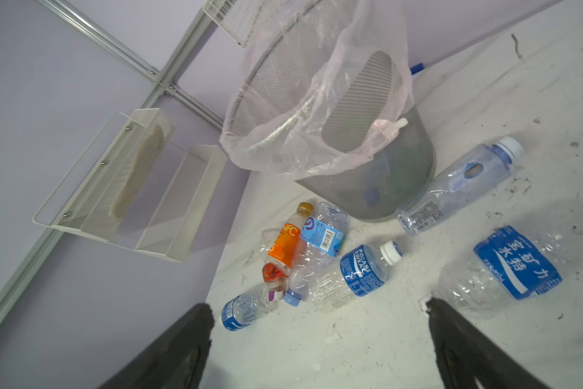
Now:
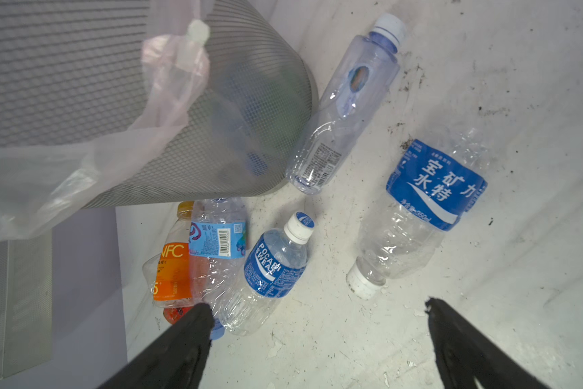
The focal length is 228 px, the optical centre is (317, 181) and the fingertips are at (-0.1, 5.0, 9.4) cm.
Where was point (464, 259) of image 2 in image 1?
[526, 337]
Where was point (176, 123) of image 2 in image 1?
[369, 157]
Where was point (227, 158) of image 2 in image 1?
[358, 185]
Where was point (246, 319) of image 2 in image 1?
[326, 297]
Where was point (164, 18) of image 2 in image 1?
[387, 112]
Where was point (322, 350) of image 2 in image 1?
[372, 356]
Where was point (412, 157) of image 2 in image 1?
[501, 235]
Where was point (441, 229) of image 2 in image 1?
[511, 294]
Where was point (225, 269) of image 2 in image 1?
[318, 258]
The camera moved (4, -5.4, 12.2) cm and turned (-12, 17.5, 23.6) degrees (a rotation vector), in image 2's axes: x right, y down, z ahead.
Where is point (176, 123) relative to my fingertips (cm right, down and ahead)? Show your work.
Same point in image 1: (369, 157)
Lens distortion: small
Corrected for the turn = (369, 157) rotated by (12, -17.5, -23.6) degrees = (276, 103)
Parallax in x = 276 − 176 = 100 px
Pixels from centre = 276 − 317 = -41 px
Depth = (focal length × move right − pixels from centre × move ahead) / parallax = (228 × 4 − (-41) × 12.2) / 100 = (912 − (-500.2)) / 100 = 1412.2 / 100 = 14.1 cm
Right of the camera ≈ -8.7 cm
Down from the camera ≈ -3.4 cm
From the fingertips = (right, down, depth) − fingertips = (-8.7, -3.4, 14.1) − (-0.1, 5.0, 9.4) = (-8.6, -8.4, 4.7) cm
Between the fingers? no
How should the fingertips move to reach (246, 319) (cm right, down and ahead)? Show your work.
Same point in image 1: (326, 297)
Lens distortion: small
Corrected for the turn = (326, 297) rotated by (12, -17.5, -23.6) degrees = (293, 245)
Parallax in y = 245 − 319 = -74 px
Pixels from centre = 245 − 181 = 64 px
Depth = (focal length × move down − pixels from centre × move ahead) / parallax = (228 × (-5.4) − 64 × 12.2) / (-74) = (-1231.2 − 780.8) / (-74) = -2012 / (-74) = 27.2 cm
Right of the camera ≈ -8.4 cm
Down from the camera ≈ 15.4 cm
From the fingertips = (right, down, depth) − fingertips = (-8.4, 15.4, 27.2) − (-0.1, 5.0, 9.4) = (-8.3, 10.4, 17.8) cm
Between the fingers? no
